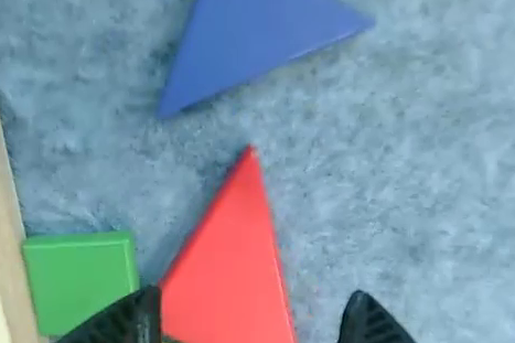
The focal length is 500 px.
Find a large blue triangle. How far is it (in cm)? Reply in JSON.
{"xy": [250, 24], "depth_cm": 13.2}
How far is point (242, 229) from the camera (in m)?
0.153
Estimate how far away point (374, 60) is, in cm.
14.4
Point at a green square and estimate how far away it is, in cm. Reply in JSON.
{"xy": [81, 278], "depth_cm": 16.0}
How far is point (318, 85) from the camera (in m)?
0.147
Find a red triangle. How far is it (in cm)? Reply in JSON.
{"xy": [231, 274], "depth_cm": 15.8}
